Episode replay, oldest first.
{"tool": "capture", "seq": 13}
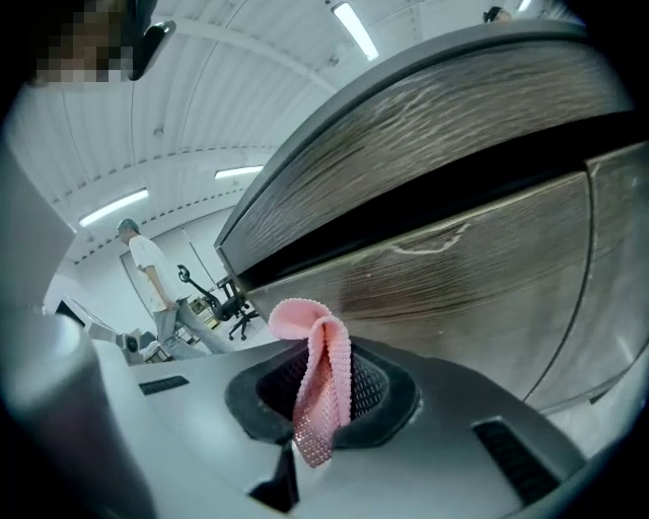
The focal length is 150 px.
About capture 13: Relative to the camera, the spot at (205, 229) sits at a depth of 3.5 meters.
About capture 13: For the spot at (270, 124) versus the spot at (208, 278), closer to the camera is the spot at (270, 124).
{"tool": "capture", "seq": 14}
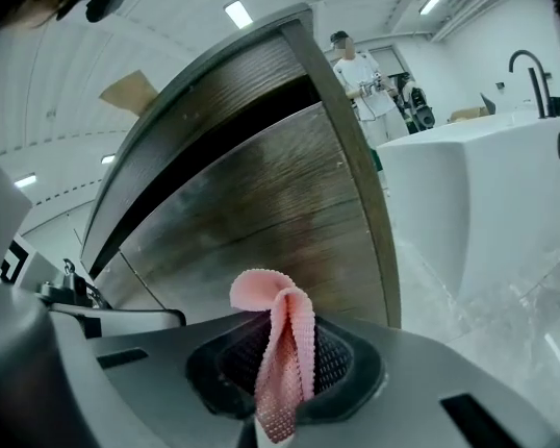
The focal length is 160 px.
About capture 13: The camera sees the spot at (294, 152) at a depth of 0.1 meters.
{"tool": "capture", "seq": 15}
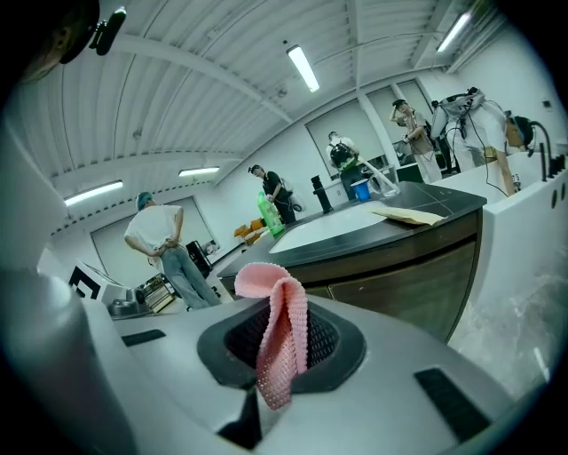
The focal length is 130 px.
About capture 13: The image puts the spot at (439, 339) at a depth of 0.1 meters.
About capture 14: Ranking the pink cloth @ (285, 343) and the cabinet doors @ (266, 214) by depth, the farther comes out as the cabinet doors.
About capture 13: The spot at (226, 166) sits 2.6 meters from the camera.
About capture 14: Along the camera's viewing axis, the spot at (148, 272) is 0.2 meters out.
